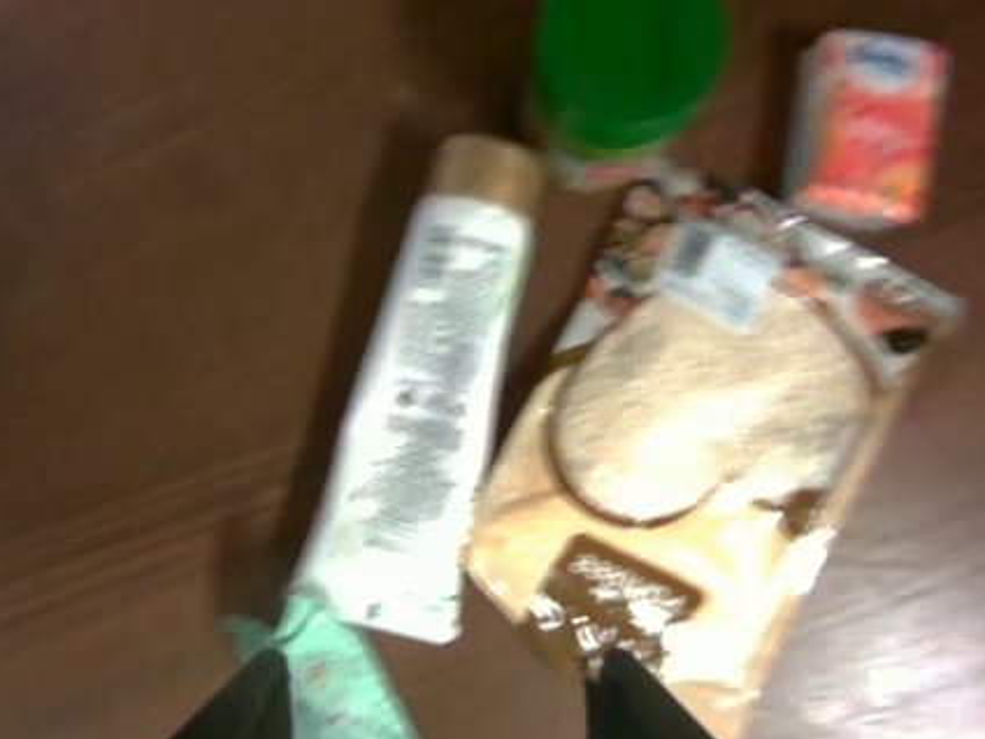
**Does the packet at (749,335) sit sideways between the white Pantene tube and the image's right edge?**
yes

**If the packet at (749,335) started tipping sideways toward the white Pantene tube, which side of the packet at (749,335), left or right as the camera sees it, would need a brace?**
left

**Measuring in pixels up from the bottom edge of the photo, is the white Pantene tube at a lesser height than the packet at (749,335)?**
yes

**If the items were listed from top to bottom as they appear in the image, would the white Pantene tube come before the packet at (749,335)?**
no

